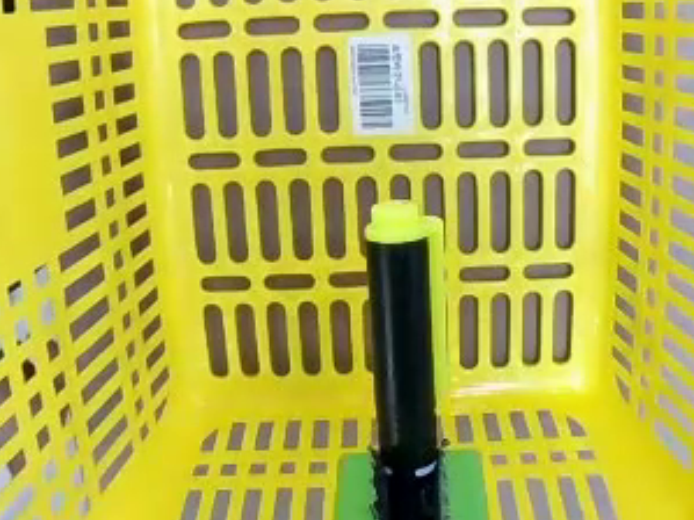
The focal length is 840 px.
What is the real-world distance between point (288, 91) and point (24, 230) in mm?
133

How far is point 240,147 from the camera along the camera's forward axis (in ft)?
1.114

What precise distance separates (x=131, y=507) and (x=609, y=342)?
0.209 m

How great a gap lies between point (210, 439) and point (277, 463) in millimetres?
34

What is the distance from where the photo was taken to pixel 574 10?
31.9 centimetres

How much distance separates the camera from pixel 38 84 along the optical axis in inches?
9.69

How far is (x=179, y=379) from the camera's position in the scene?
1.184ft

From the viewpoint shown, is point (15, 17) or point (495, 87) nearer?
point (15, 17)

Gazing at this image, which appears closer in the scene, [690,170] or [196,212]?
[690,170]

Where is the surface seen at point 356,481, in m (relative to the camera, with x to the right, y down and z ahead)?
(0.001, 0.038, 0.142)

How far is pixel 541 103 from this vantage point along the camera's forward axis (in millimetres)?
334

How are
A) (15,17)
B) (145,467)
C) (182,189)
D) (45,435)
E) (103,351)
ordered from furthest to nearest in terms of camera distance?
(182,189) > (145,467) > (103,351) > (45,435) > (15,17)

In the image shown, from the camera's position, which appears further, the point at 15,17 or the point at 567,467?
the point at 567,467

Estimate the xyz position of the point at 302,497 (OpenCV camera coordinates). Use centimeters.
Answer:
(-1.7, 9.2, 31.7)

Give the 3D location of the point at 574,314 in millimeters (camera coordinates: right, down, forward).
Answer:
(99, 24, 357)

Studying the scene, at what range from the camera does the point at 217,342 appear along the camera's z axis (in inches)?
14.39

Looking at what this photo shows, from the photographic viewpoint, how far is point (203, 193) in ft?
1.137

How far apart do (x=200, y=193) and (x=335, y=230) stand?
0.191 feet

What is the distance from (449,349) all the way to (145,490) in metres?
0.143

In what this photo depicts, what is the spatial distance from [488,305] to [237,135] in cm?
12.8

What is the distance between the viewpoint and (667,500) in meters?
0.285

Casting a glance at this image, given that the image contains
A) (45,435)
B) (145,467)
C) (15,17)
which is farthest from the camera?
(145,467)

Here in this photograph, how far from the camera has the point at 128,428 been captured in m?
0.312
